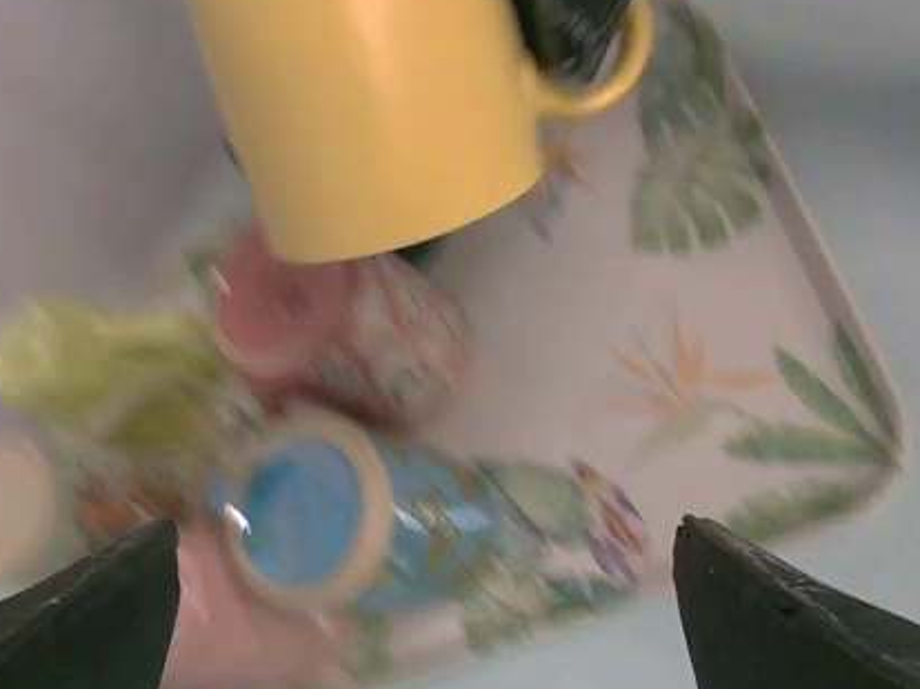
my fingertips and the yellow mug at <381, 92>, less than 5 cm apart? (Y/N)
N

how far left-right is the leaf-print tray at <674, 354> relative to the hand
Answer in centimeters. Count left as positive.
-11.8

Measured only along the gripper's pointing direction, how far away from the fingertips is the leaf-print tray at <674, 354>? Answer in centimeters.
21.7

